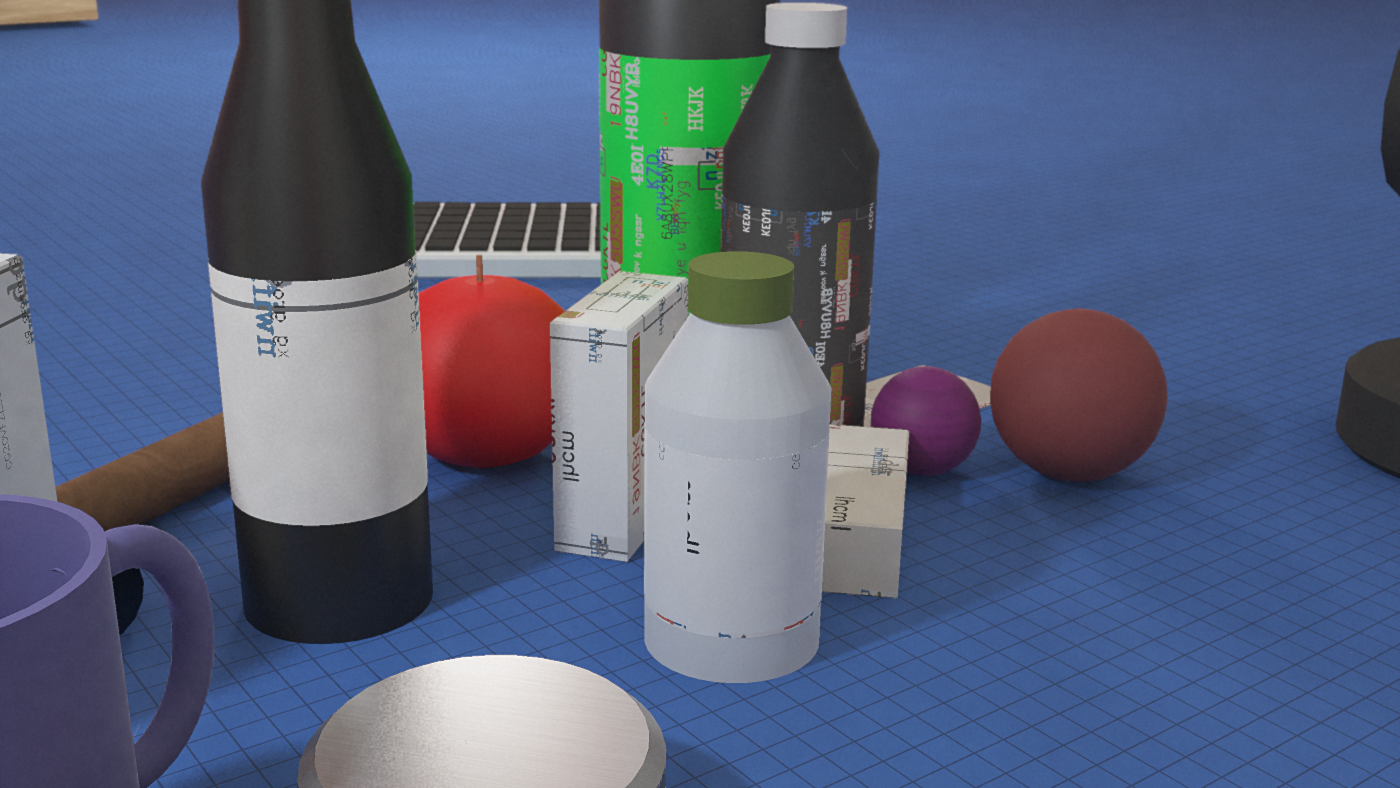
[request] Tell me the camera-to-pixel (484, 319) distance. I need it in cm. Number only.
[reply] 55.5
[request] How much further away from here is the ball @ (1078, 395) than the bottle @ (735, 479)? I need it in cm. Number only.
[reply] 13.0
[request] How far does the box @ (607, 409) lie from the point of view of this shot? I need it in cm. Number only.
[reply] 49.7
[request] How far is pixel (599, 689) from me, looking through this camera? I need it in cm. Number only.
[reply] 37.1
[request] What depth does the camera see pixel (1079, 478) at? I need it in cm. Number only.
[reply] 57.2
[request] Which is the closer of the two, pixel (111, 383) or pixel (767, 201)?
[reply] pixel (767, 201)
